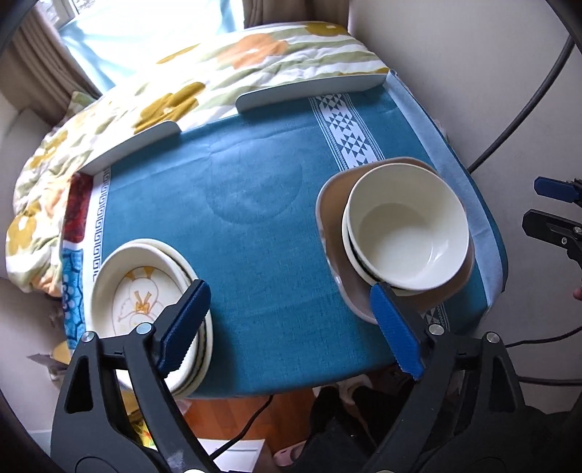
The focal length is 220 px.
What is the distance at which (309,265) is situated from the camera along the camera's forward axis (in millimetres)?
241

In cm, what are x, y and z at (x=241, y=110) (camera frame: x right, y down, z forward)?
(-8.0, -18.1, 32.3)

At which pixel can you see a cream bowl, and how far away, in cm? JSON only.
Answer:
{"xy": [407, 227], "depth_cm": 19.5}

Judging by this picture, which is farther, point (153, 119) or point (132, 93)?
point (132, 93)

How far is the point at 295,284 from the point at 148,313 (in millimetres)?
177

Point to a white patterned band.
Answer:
[346,135]

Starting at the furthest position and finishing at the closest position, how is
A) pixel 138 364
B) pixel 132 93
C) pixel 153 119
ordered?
pixel 132 93 > pixel 153 119 > pixel 138 364

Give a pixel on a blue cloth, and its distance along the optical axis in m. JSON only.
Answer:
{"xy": [236, 204], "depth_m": 0.274}

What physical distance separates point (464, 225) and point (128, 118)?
0.999 m

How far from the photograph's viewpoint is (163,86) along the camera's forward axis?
67.9 centimetres

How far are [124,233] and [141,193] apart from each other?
68 millimetres

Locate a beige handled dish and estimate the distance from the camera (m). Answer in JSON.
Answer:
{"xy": [333, 207], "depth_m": 0.197}

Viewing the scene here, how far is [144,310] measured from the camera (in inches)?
8.20

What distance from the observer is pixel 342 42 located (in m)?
0.686

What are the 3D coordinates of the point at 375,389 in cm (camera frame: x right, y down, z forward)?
(32.0, 63.1, 63.2)

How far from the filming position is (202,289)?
0.107 metres

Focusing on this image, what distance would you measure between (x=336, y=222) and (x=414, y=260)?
0.083 meters

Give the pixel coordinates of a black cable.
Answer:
(525, 112)

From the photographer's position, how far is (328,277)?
23.5cm

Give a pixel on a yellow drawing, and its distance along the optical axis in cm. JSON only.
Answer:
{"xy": [142, 302], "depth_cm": 21.1}

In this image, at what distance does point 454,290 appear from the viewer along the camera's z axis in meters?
0.158

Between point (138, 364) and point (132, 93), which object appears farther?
point (132, 93)

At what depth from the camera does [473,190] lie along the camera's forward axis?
211mm
